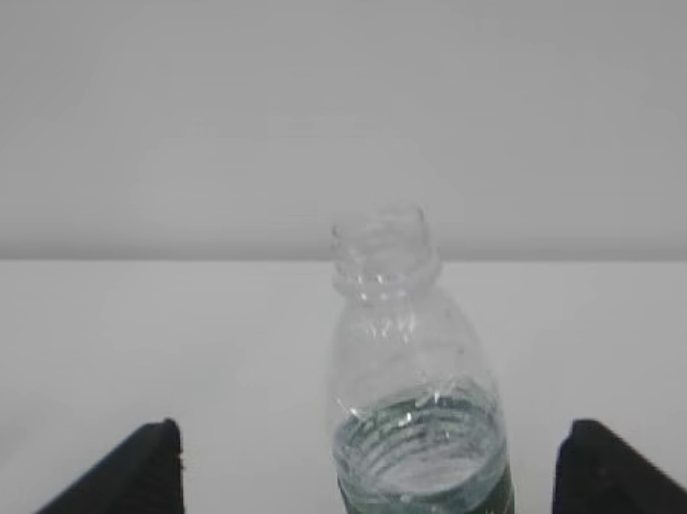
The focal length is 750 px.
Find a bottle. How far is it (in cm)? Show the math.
Position in the image: (416, 411)
Edge pixels: (333, 449), (503, 424)
Size in the image = sqrt((503 - 333)^2 + (449 - 424)^2) = 172 px
Physical size ≈ 5.9 cm
Distance from the camera = focal length * physical size / size in the image = 750 * 5.9 / 172 = 25.7 cm
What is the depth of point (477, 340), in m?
0.46
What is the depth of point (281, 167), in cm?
58.3
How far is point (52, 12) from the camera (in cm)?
57.0
